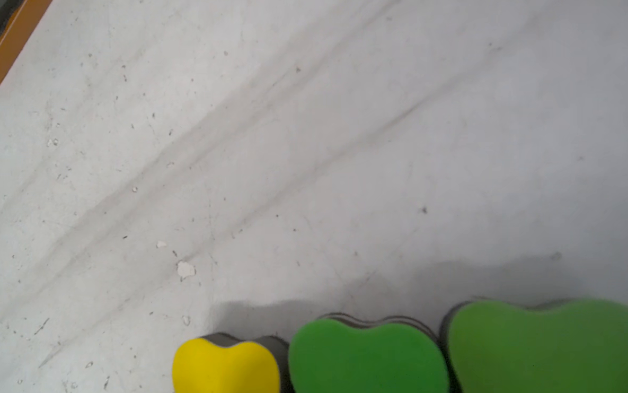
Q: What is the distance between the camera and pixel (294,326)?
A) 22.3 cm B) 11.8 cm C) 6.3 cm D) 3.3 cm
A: B
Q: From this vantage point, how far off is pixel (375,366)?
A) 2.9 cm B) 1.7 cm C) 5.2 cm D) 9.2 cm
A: D
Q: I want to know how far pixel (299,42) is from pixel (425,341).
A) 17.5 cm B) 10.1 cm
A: B
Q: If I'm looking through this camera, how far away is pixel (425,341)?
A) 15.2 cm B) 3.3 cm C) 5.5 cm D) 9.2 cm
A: D
